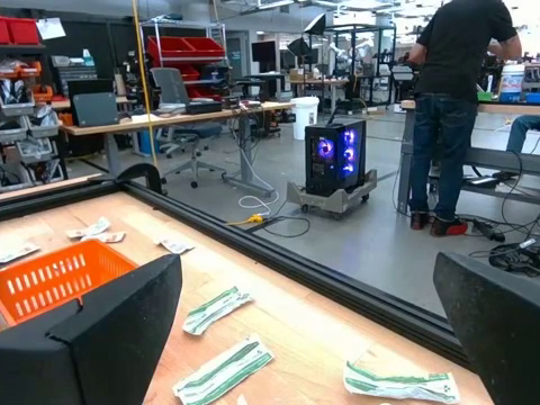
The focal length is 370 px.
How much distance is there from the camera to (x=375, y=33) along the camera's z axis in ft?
14.000

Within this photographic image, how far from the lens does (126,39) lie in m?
3.602

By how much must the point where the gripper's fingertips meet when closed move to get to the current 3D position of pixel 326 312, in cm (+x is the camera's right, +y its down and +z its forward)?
(4.7, 9.2, 26.0)

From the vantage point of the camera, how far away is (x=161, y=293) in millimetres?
91

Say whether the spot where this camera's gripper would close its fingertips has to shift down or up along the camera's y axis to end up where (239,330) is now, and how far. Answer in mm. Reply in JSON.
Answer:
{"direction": "down", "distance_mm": 105}

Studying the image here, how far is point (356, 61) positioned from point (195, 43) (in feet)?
6.083

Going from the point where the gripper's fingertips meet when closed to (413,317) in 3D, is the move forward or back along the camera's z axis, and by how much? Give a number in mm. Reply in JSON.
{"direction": "forward", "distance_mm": 227}

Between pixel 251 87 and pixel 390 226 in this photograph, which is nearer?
pixel 390 226

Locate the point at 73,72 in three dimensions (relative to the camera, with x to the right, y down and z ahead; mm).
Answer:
(-1760, -1165, 3243)

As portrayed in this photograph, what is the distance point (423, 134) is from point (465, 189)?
1.390 feet

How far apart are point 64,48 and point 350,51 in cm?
297.9

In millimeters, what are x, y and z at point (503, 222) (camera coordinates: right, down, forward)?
(1342, 113, 2076)

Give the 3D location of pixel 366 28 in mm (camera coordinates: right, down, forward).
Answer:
(1115, -2015, 4205)

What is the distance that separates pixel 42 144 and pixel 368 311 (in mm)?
2110

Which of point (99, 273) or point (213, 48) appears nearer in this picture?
point (99, 273)

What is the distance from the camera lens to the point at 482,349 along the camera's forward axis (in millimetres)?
84

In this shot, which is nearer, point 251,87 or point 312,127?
point 312,127

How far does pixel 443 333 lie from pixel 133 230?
453mm

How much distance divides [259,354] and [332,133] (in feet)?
6.741

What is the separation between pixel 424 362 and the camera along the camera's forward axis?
29.7cm

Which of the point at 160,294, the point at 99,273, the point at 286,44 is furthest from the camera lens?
the point at 286,44

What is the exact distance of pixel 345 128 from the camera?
2.286 meters

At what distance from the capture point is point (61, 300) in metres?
0.386

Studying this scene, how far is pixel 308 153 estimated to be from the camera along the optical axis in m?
2.388

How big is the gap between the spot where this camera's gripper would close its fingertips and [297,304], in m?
0.290

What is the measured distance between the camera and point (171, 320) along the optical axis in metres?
0.098

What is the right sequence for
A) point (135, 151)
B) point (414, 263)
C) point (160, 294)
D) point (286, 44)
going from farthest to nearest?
point (286, 44) > point (135, 151) > point (414, 263) > point (160, 294)
